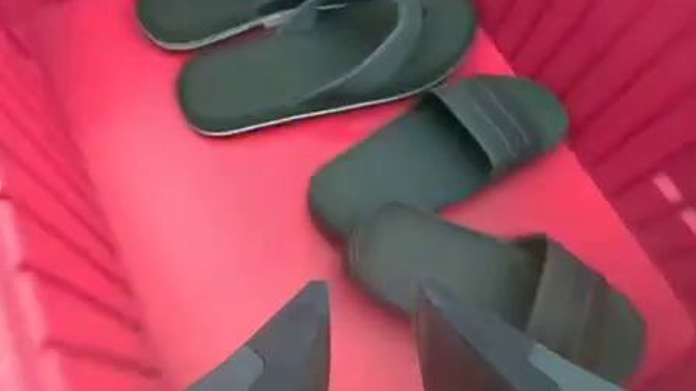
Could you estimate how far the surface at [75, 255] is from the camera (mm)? That's 253mm.
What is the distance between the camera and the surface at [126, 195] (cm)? 38.8cm, roughly.
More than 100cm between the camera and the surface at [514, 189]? no
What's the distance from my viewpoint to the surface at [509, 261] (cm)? Estimated at 36.6cm.
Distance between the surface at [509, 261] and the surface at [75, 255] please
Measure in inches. roughly 11.1in
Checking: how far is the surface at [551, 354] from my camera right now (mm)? The depth is 70mm.
